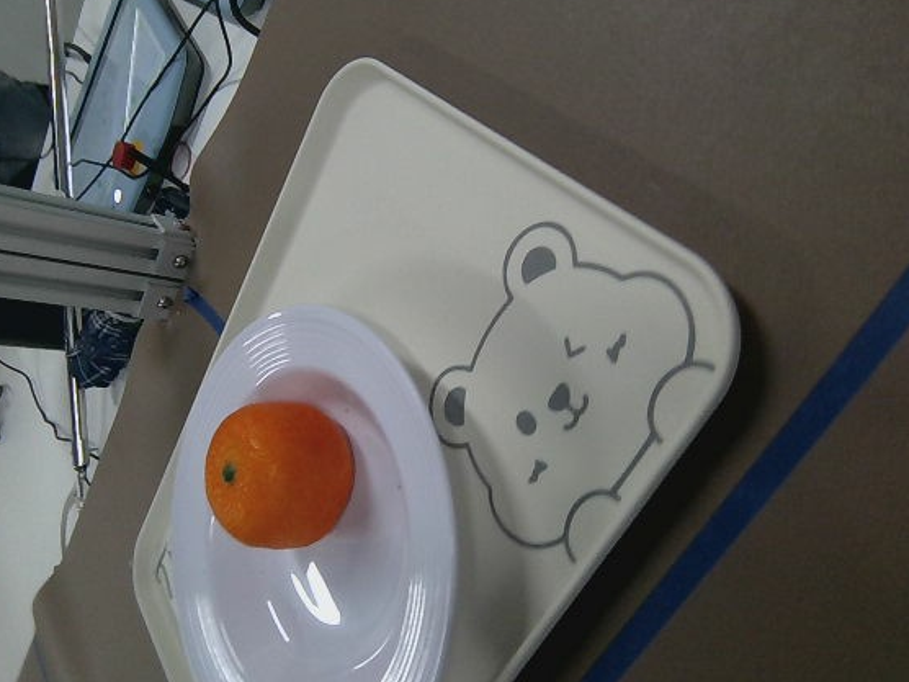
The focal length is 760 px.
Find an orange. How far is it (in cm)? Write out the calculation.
Pixel: (280, 466)
Opposite edges: (205, 475), (353, 475)
Size in pixels = 353 − 205 = 148 px
Real size ≈ 7.0 cm
Depth = focal length × real size ÷ size in pixels = 760 × 7.0 ÷ 148 = 35.9 cm
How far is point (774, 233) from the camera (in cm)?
23.6
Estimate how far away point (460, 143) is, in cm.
33.6
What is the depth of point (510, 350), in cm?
30.7
